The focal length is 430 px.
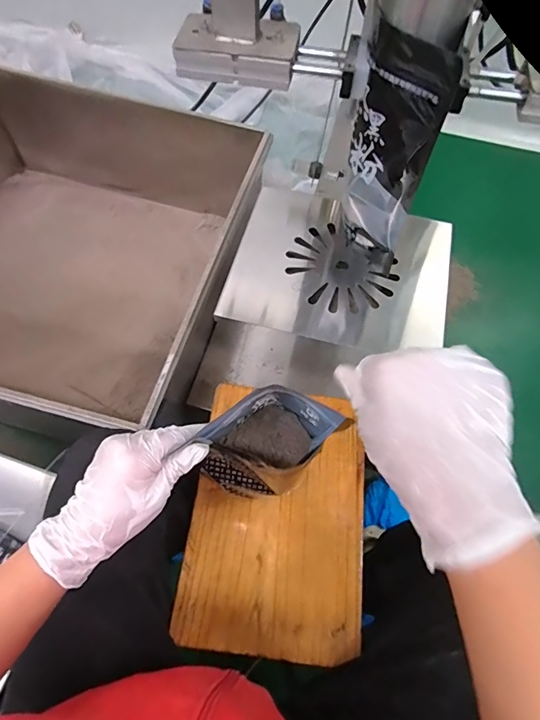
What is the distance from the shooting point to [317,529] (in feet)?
1.73

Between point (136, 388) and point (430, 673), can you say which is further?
point (136, 388)

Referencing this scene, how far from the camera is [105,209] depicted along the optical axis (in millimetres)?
1250

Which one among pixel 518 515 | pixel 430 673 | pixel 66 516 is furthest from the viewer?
pixel 430 673

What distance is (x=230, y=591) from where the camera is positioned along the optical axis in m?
0.49

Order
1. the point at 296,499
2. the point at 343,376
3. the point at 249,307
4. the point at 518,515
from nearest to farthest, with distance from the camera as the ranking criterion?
the point at 518,515, the point at 343,376, the point at 296,499, the point at 249,307

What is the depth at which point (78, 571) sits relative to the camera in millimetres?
313

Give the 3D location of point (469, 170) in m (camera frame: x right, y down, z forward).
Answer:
(0.562, -0.533, 1.214)

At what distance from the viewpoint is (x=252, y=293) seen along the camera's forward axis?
84.0 centimetres

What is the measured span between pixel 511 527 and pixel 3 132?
136.9cm

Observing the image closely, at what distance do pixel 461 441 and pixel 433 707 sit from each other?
0.31m

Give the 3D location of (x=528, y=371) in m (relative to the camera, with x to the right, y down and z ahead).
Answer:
(0.720, 0.031, 1.201)

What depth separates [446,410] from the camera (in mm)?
217

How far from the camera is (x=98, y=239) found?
119.8 centimetres

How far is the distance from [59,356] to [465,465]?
1.01 metres

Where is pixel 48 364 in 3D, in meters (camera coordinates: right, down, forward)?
(-0.518, 0.011, 1.010)

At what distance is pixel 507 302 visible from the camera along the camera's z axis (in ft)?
4.09

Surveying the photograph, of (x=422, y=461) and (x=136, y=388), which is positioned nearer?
(x=422, y=461)

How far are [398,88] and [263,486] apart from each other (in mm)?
374

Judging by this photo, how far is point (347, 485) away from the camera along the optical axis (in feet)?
1.81

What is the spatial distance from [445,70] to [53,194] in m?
1.21

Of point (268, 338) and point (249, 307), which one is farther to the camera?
point (268, 338)

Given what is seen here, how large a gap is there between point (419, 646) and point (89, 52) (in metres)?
2.22
